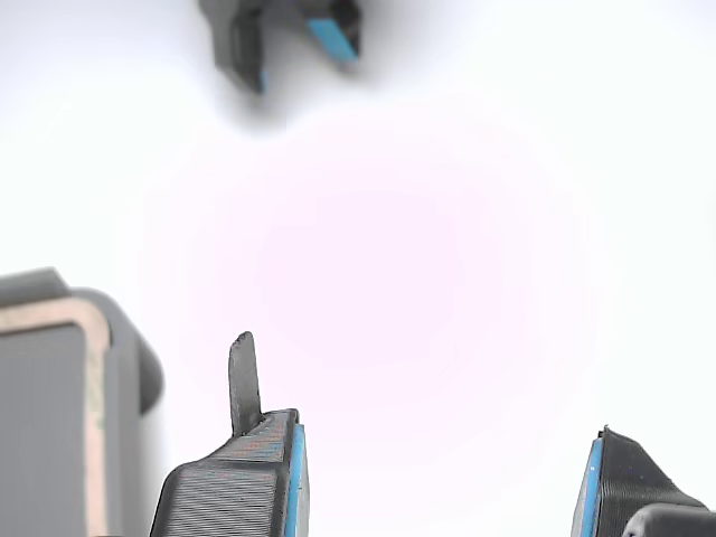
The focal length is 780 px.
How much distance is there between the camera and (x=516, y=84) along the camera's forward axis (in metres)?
0.438

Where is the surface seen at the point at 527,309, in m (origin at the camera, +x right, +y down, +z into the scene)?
(0.076, 0.011, 0.373)

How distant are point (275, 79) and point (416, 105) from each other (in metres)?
0.087

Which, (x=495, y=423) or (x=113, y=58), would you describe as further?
(x=113, y=58)

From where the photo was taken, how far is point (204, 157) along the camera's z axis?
425 mm

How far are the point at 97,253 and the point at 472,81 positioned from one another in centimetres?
23.7

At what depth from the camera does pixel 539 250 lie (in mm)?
387

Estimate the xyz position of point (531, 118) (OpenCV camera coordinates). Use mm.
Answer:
(92, -96, 426)

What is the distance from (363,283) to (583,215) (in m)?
0.123

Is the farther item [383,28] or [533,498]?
[383,28]

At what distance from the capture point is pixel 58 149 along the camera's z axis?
43.7 cm

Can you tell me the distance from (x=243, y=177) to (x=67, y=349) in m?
0.149

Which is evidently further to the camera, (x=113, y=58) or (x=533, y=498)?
(x=113, y=58)

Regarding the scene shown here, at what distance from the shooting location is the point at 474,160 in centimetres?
41.4

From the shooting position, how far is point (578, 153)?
1.356ft

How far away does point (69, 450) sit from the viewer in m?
0.292

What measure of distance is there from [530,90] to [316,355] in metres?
0.203

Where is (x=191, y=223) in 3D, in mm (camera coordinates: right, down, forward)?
(-96, -34, 405)

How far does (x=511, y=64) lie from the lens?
17.53 inches

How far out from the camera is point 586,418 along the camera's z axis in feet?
1.133

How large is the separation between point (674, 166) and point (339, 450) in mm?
245
